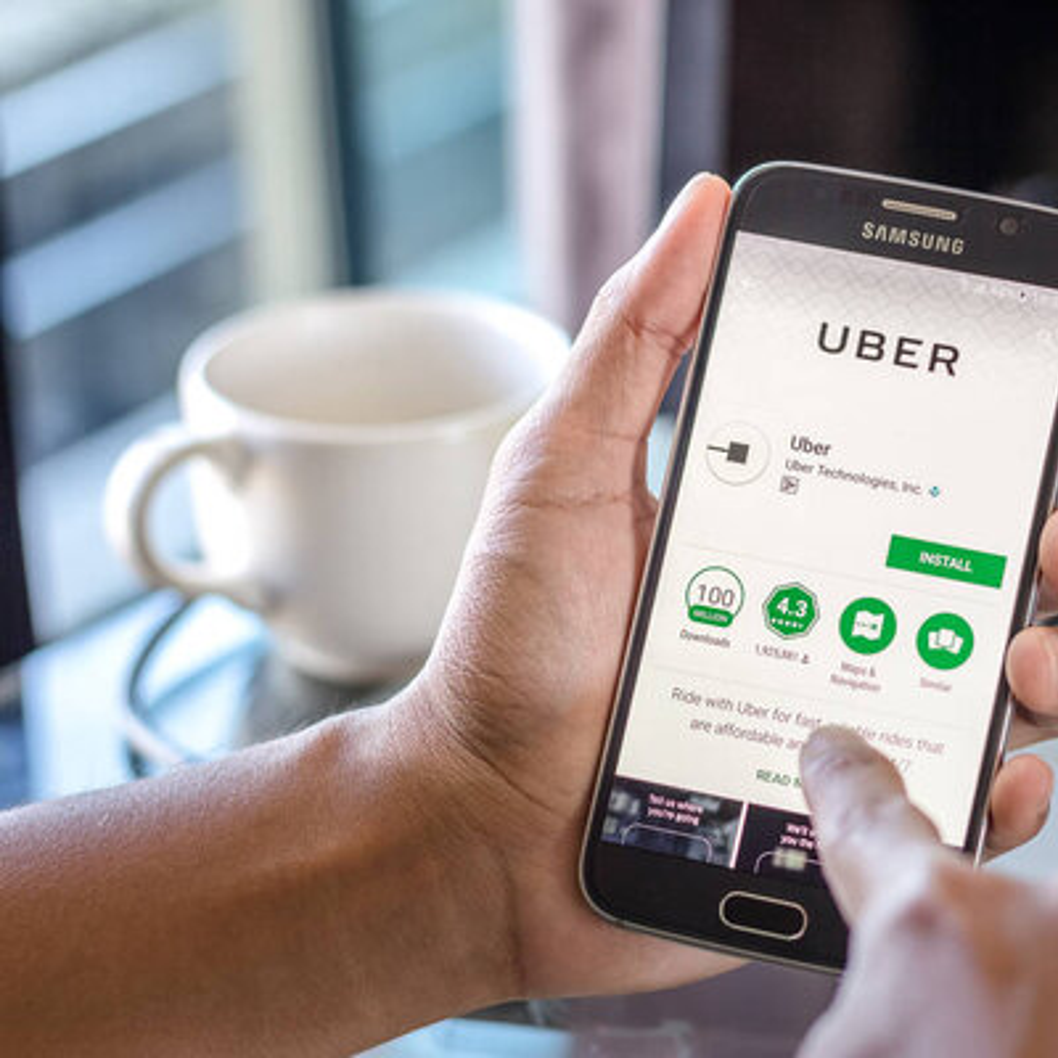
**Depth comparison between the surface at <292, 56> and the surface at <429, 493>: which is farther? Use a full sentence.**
Between the surface at <292, 56> and the surface at <429, 493>, the one lying at greater depth is the surface at <292, 56>.

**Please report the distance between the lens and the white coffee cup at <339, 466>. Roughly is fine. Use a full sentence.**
The distance from the camera to the white coffee cup at <339, 466> is 0.57 m.

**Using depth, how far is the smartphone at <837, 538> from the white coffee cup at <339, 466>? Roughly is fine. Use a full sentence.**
The smartphone at <837, 538> and the white coffee cup at <339, 466> sit about 0.12 m from each other.

